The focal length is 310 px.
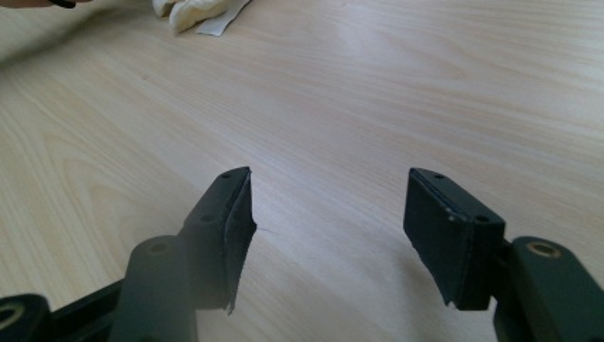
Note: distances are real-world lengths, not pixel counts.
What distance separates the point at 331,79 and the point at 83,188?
0.538 feet

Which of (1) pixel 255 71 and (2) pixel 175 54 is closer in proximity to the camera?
(1) pixel 255 71

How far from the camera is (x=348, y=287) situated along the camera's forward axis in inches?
4.74

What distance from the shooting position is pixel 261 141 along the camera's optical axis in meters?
0.173

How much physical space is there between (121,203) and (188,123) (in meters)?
0.061

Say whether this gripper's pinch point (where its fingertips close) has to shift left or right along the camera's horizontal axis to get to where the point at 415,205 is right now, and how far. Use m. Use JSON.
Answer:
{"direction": "right", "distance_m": 0.025}

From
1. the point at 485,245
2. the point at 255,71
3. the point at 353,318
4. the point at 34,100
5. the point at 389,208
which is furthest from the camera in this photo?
the point at 34,100

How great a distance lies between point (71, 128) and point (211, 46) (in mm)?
119

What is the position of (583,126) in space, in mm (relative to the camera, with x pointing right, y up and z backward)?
(123, 19, -135)

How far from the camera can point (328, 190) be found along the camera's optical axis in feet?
0.480

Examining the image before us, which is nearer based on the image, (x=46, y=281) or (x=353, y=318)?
(x=353, y=318)

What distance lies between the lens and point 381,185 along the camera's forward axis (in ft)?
0.463

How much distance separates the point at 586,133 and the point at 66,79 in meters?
0.362

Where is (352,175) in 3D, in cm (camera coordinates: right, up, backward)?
(2.4, -0.3, -14.8)

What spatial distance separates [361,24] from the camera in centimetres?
21.2

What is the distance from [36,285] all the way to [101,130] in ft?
0.344

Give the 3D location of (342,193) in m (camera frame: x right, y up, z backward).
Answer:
(0.019, -0.010, -0.144)

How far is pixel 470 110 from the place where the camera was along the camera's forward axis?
6.01 inches

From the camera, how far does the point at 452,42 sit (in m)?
0.183

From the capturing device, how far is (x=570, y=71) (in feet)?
0.498

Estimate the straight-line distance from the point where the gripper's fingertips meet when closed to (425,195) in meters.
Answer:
0.037

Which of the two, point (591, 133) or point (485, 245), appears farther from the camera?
point (591, 133)

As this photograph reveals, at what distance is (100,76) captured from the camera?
0.257m

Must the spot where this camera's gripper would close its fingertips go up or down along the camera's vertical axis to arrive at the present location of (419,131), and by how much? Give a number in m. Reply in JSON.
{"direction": "up", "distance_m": 0.026}

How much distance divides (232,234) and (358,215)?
0.241ft

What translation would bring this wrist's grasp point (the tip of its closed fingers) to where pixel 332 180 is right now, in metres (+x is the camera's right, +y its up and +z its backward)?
(0.006, 0.002, -0.037)

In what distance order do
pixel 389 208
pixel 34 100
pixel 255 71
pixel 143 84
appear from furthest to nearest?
pixel 34 100 > pixel 143 84 > pixel 255 71 > pixel 389 208
